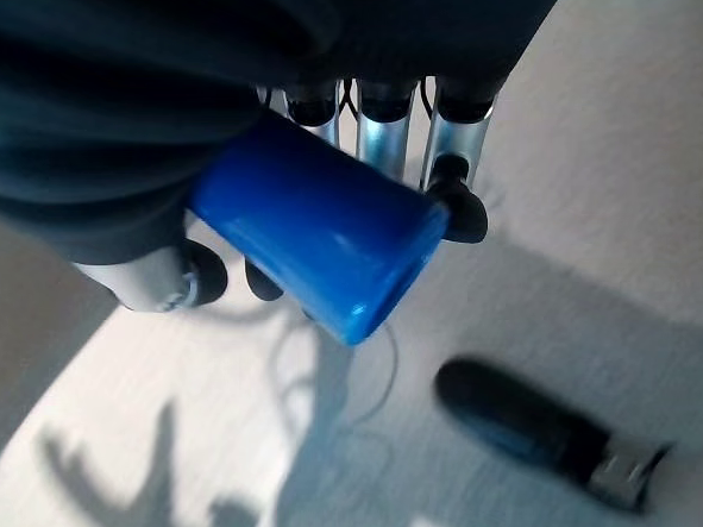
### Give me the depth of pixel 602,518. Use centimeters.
34.8

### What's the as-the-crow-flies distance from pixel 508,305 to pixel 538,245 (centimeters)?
7.8

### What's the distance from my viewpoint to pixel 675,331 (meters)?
0.404

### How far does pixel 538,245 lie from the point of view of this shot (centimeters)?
42.4

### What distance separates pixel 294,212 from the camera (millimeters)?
80

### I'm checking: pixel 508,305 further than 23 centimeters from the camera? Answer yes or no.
Yes

